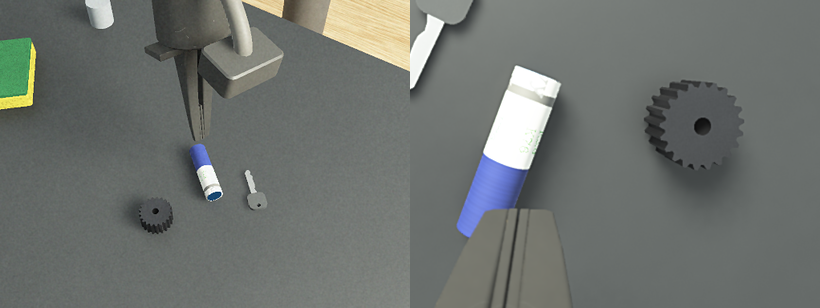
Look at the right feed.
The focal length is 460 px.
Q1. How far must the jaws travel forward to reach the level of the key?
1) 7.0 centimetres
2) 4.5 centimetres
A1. 1

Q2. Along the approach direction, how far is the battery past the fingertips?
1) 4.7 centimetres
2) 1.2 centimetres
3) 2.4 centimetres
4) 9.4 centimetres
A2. 1

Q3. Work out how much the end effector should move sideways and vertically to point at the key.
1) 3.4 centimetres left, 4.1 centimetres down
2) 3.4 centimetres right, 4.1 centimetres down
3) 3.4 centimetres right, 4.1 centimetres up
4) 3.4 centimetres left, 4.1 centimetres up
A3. 4

